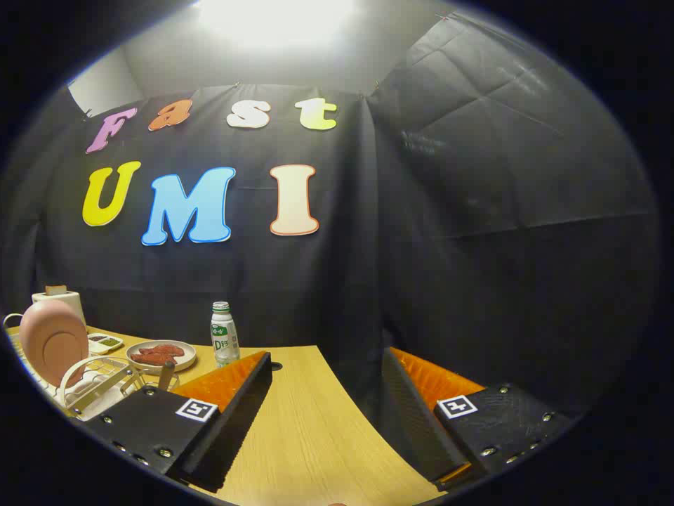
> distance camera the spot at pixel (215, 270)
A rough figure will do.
Somewhere near 64 cm.
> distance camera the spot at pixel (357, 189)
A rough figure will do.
Somewhere near 83 cm.
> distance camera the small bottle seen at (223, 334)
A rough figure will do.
Somewhere near 40 cm.
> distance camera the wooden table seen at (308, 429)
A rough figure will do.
Somewhere near 21 cm.
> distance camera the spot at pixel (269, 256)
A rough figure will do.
Somewhere near 71 cm.
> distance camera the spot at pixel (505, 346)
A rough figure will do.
Somewhere near 36 cm.
